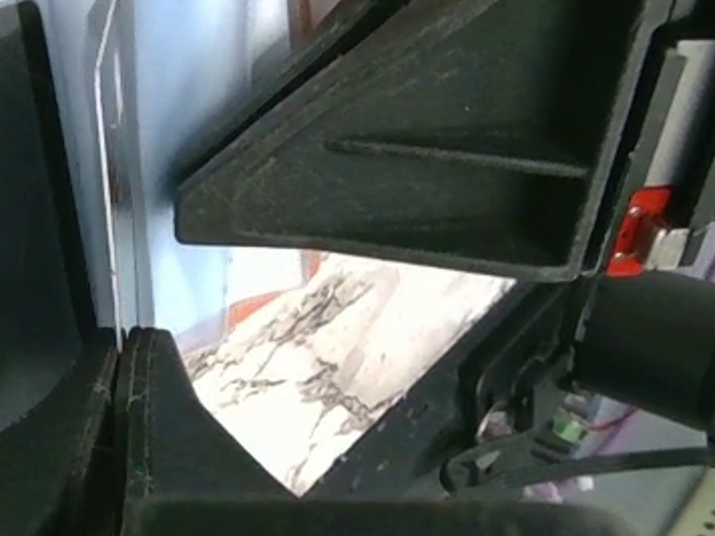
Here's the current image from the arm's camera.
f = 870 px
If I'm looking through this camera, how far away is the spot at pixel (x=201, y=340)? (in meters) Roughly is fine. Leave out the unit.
0.21

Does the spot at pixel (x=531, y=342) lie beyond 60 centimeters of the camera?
no

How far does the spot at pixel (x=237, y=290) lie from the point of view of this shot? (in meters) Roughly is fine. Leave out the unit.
0.22

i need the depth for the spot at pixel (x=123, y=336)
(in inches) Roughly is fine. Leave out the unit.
5

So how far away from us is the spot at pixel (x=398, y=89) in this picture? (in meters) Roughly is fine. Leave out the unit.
0.17

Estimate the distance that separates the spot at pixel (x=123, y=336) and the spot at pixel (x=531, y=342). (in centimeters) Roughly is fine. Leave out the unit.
27

